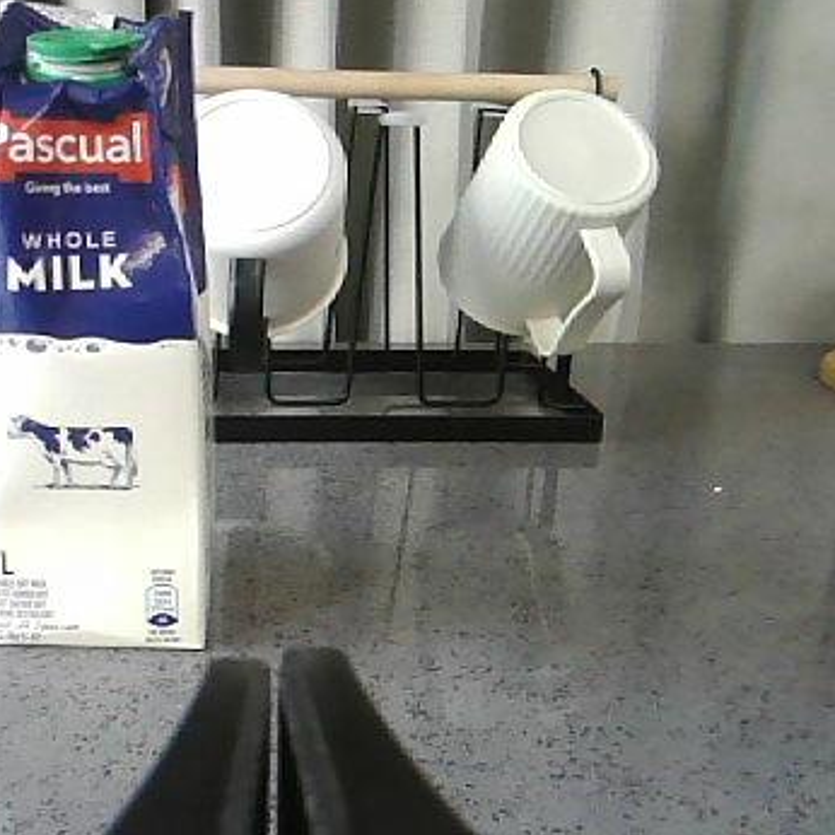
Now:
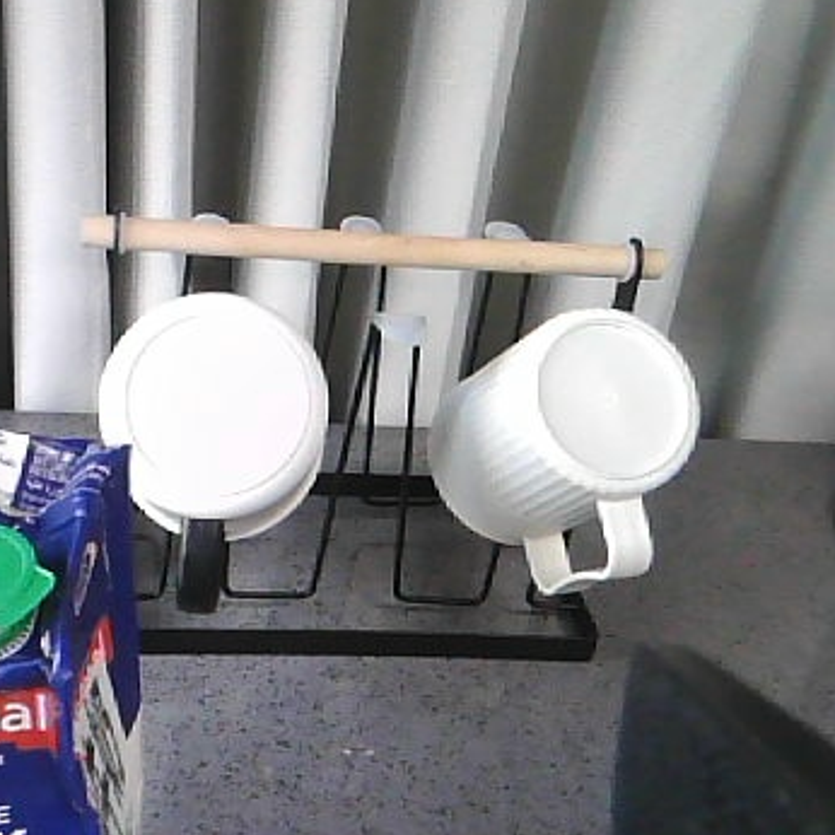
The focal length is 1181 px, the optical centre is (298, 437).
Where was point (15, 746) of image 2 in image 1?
[118, 177]
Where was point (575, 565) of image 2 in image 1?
[566, 311]
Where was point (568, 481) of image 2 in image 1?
[552, 208]
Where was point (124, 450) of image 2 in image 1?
[189, 16]
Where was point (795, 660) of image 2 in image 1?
[785, 440]
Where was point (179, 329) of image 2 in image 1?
[220, 112]
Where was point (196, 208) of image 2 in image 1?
hidden
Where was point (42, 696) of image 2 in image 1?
[137, 123]
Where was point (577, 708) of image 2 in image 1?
[590, 465]
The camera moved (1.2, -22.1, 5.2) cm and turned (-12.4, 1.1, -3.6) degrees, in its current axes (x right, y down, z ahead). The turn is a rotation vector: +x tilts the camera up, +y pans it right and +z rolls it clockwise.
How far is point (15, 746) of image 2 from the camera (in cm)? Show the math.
Same point in image 1: (118, 177)
Lens distortion: small
With the camera's turn undone = (118, 177) rotated by (12.4, -1.1, 3.6) degrees = (106, -123)
Shift in y = -123 - 746 = -869 px
Pixels from centre = -123 - 437 = -560 px
Depth = (focal length × move down - pixels from centre × move ahead) / shift = (1181 × (-22.1) - (-560) × 5.2) / (-869) = (-26100.1 - (-2912)) / (-869) = -23188.1 / (-869) = 26.7 cm
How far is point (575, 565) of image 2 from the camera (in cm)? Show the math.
Same point in image 1: (566, 311)
Lens distortion: small
With the camera's turn undone = (566, 311) rotated by (12.4, -1.1, 3.6) degrees = (570, 61)
Shift in y = 61 - 565 = -504 px
Pixels from centre = 61 - 437 = -376 px
Depth = (focal length × move down - pixels from centre × move ahead) / shift = (1181 × (-22.1) - (-376) × 5.2) / (-504) = (-26100.1 - (-1955.2)) / (-504) = -24144.9 / (-504) = 47.9 cm
